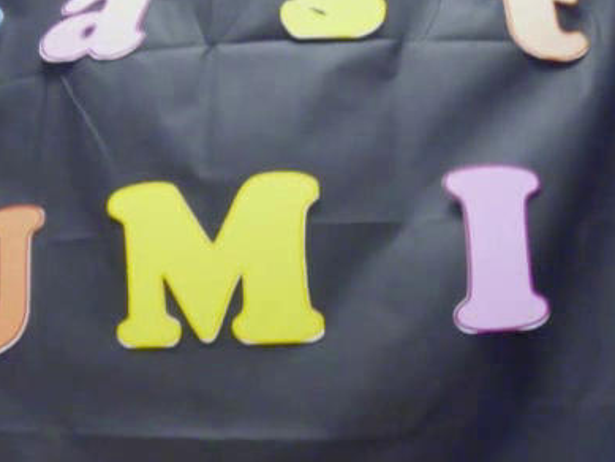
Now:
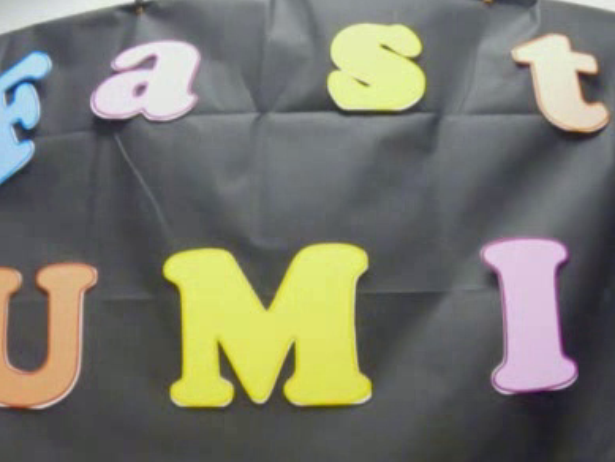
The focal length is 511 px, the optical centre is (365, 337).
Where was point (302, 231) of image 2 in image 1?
[250, 161]
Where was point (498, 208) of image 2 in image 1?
[464, 136]
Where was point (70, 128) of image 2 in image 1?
[19, 75]
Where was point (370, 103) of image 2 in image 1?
[326, 31]
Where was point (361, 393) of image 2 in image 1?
[313, 330]
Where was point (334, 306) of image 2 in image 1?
[283, 237]
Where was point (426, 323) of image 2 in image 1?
[383, 256]
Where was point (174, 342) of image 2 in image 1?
[120, 280]
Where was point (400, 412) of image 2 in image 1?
[355, 351]
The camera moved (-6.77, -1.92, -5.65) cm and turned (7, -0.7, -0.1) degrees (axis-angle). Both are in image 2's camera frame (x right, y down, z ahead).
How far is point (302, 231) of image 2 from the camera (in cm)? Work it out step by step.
In image 1: (250, 161)
Lens distortion: too large to triangulate
Depth: about 85.4 cm
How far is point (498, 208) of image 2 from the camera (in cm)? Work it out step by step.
In image 1: (464, 136)
Lens distortion: too large to triangulate
Depth: about 89.1 cm
